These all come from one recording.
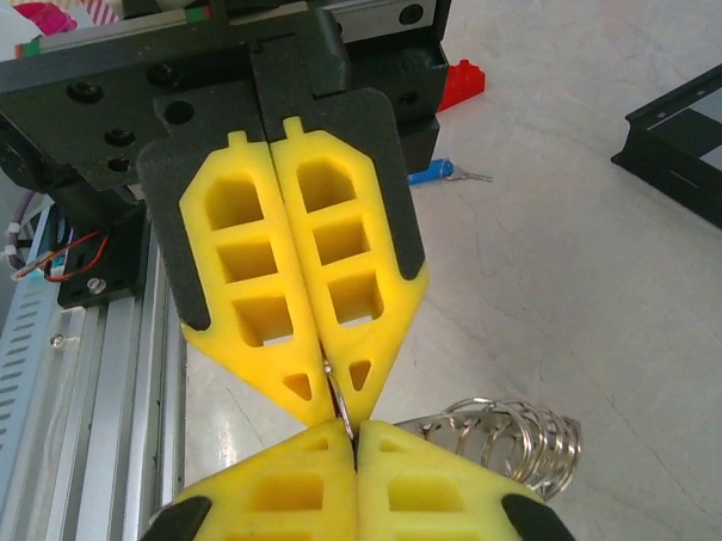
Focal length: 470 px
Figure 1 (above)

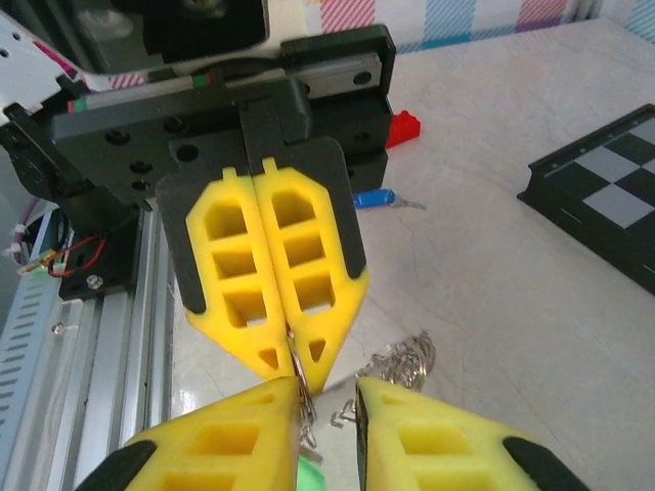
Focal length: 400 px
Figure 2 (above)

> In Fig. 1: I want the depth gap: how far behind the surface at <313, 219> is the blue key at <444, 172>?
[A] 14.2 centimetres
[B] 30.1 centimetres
[B]
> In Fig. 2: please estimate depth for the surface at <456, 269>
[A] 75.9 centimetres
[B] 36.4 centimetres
[B]
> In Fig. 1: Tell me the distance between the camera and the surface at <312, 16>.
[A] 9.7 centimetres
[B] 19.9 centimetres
[A]
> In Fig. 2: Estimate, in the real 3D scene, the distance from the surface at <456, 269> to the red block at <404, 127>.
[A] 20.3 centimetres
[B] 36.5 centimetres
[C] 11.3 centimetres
[A]
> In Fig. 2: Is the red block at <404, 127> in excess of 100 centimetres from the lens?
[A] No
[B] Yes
[A]
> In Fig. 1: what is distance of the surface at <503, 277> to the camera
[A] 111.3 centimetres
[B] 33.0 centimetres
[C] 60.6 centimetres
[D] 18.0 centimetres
[B]
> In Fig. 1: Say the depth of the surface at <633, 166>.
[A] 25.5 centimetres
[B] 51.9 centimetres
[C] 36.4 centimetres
[C]
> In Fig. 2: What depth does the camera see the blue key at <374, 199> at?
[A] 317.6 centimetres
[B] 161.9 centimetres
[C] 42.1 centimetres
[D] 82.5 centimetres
[C]
